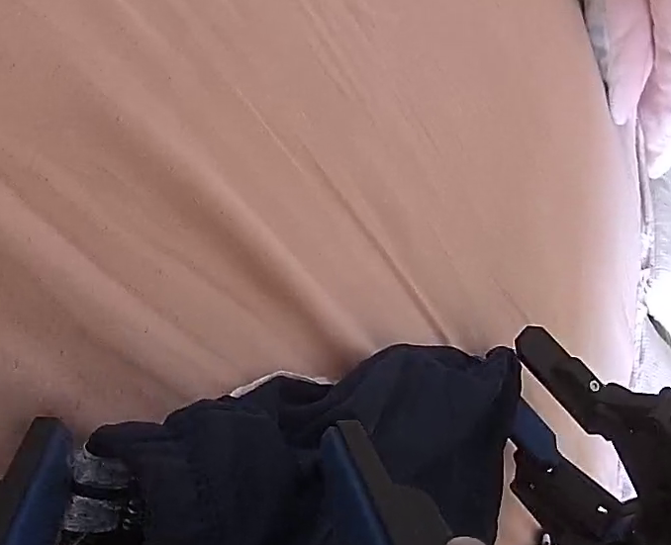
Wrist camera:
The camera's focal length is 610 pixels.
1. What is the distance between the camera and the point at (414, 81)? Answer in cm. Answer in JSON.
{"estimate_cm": 24.0}
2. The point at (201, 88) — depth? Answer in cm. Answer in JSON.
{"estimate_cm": 14.6}
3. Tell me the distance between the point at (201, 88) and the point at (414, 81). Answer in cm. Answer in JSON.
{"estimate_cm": 11.9}
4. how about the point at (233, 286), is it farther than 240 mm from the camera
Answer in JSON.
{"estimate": false}
